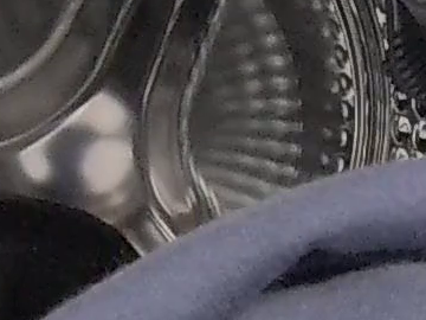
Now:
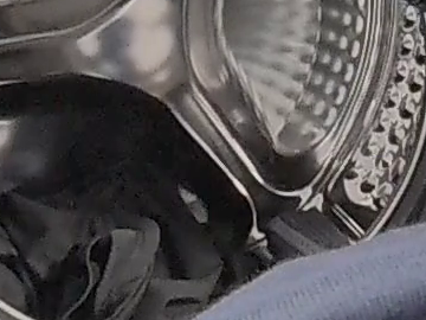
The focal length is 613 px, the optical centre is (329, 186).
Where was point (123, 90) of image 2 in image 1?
[73, 216]
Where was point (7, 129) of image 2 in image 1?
out of view
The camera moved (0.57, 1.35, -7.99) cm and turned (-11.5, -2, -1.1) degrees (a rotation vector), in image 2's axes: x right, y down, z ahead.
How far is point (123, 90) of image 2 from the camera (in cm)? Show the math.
Same point in image 1: (73, 216)
Lens distortion: too large to triangulate
Depth ≈ 50.3 cm
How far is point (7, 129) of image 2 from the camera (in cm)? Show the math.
Same point in image 1: out of view, so can't triangulate
Depth ≈ 48.1 cm
